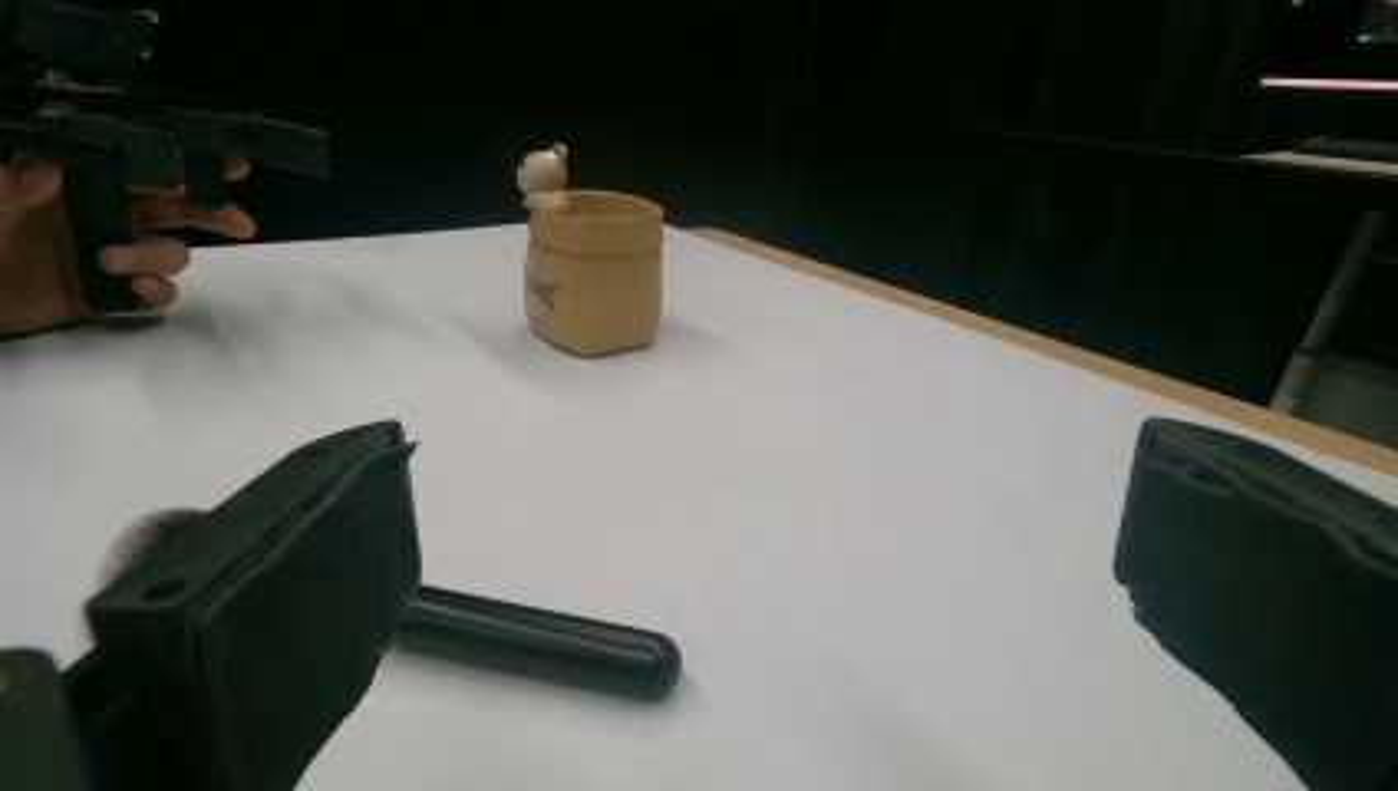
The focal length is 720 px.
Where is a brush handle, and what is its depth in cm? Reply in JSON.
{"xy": [539, 641], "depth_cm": 18.5}
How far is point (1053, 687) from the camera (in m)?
0.203
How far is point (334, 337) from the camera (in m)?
0.396
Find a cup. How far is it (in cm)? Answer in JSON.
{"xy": [595, 275], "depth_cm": 37.9}
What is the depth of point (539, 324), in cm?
41.0
